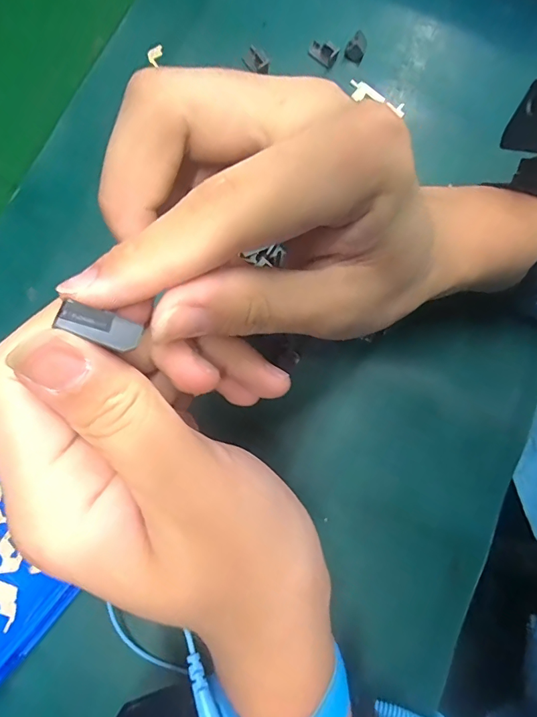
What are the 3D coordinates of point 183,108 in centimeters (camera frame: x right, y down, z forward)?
(-2.3, -6.6, 11.6)

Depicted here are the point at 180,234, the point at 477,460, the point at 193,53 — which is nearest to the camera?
the point at 180,234

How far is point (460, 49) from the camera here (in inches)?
12.59

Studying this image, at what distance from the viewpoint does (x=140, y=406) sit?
0.399ft

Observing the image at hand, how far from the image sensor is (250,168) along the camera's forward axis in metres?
0.12

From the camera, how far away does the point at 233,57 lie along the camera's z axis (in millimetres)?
304

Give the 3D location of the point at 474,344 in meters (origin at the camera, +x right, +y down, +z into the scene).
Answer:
(0.136, -0.010, 0.287)

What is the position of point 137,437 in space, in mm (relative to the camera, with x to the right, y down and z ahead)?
(-36, 22, 119)

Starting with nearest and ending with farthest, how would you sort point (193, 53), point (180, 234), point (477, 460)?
point (180, 234), point (477, 460), point (193, 53)

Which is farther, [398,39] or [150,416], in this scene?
[398,39]

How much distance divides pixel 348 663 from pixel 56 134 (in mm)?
386

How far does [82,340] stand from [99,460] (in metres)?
0.03

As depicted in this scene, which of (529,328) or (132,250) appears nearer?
(132,250)

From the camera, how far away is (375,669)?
0.25 metres

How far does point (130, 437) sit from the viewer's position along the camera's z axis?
0.391 feet

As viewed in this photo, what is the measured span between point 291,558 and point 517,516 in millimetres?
349

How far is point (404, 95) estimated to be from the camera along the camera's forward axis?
12.03 inches

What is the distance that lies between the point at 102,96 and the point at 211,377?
264mm

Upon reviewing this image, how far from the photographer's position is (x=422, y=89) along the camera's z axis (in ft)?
1.00

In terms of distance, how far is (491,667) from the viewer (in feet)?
1.14

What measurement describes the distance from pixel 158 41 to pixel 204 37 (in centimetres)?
3.2

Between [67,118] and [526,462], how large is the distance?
482 mm

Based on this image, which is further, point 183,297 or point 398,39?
point 398,39
